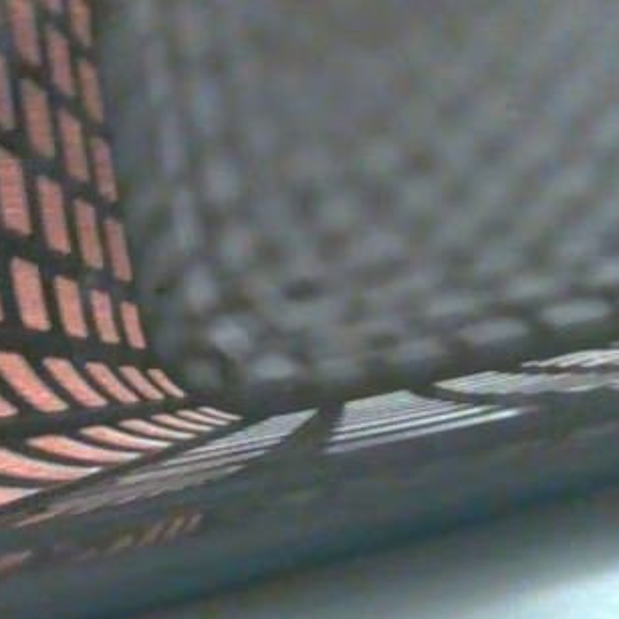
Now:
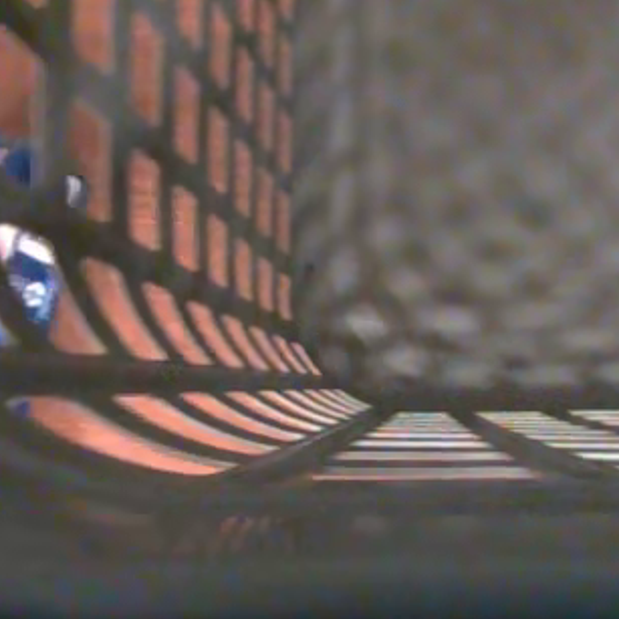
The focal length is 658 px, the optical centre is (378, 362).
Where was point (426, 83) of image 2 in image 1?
[249, 87]
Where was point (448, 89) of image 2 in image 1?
[272, 89]
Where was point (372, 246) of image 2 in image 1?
[223, 257]
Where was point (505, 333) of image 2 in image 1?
[368, 318]
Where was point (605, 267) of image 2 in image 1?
[452, 234]
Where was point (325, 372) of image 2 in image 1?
[192, 391]
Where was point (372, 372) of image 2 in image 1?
[239, 382]
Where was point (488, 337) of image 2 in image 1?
[353, 325]
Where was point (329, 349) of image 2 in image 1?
[194, 370]
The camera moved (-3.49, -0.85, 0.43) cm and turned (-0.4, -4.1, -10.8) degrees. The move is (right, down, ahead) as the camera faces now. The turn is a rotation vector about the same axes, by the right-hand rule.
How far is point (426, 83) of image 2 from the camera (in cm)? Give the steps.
Match in image 1: (249, 87)
Lens distortion: small
Corrected for the turn = (249, 87) rotated by (0.4, 4.1, 10.8) degrees = (350, 69)
Shift in x = 350 − 426 = -76 px
Pixels from centre = 350 − 378 = -28 px
Depth = (focal length × move right − pixels from centre × move ahead) / shift = (658 × (-3.49) − (-28) × 0.43) / (-76) = (-2296.42 − (-12.04)) / (-76) = -2284.38 / (-76) = 30.1 cm
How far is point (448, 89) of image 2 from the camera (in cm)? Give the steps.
Match in image 1: (272, 89)
Lens distortion: small
Corrected for the turn = (272, 89) rotated by (0.4, 4.1, 10.8) degrees = (372, 75)
Shift in x = 372 − 448 = -76 px
Pixels from centre = 372 − 378 = -6 px
Depth = (focal length × move right − pixels from centre × move ahead) / shift = (658 × (-3.49) − (-6) × 0.43) / (-76) = (-2296.42 − (-2.58)) / (-76) = -2293.84 / (-76) = 30.2 cm
